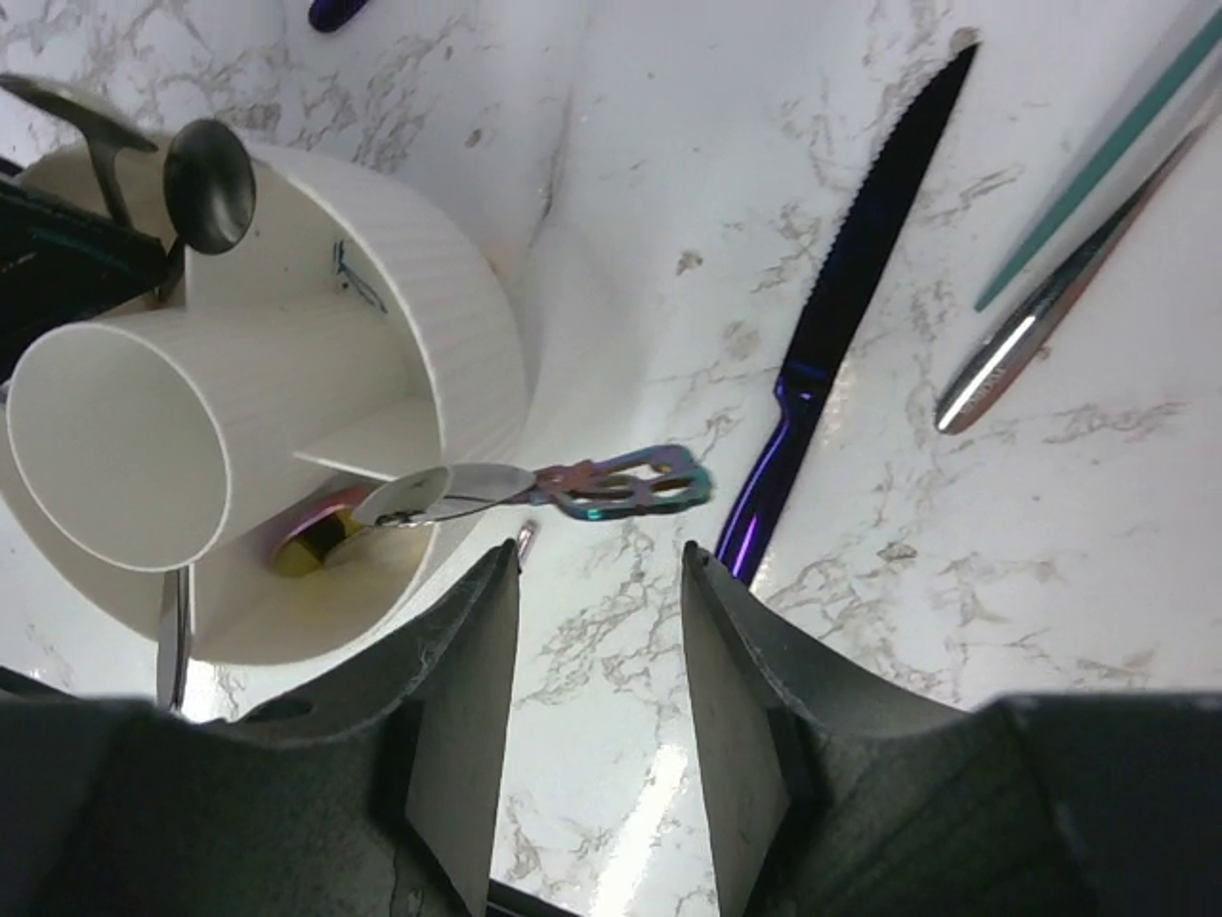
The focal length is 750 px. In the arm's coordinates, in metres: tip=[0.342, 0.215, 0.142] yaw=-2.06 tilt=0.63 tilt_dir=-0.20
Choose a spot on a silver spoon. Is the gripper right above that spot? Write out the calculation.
Silver spoon: at (210, 190)
Where the gripper would land: (671, 424)
Gap right in the picture ≈ -0.093 m
Gap up in the picture ≈ 0.074 m
Picture right, in the arm's axes = (cos(yaw), sin(yaw)) = (cos(-2.06), sin(-2.06)) = (-0.470, -0.883)
Picture up, in the arm's axes = (-sin(yaw), cos(yaw)) = (0.883, -0.470)
Move = gap right × picture right + gap up × picture up = -0.093 × (-0.470, -0.883) + 0.074 × (0.883, -0.470) = (0.109, 0.047) m
New position = tip + move = (0.342, 0.215) + (0.109, 0.047) = (0.451, 0.262) m
Length of the move = √(0.109² + 0.047²) = 0.119 m
Lined up (within 0.02 m)? 0.119 ≥ 0.02, so no
